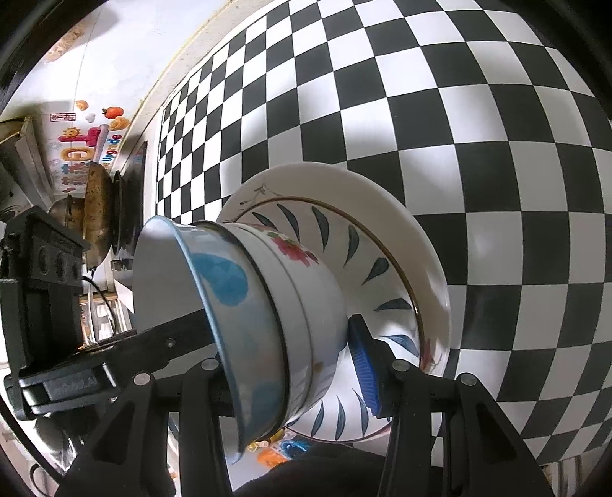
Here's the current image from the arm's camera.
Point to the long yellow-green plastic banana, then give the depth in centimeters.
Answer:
I can't tell, because I don't see any long yellow-green plastic banana.
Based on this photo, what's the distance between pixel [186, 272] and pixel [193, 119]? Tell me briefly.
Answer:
About 27.8 centimeters apart.
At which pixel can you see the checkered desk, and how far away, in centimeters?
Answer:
[459, 115], 10.4 centimeters
